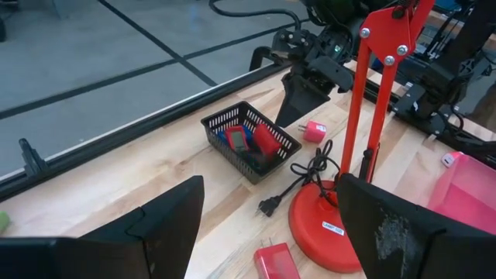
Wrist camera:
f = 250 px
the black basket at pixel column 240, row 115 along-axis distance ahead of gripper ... 41 cm
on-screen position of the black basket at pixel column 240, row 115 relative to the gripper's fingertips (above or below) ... above
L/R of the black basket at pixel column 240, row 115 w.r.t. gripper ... left
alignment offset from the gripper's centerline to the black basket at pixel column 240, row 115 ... 3 cm to the left, then 7 cm down
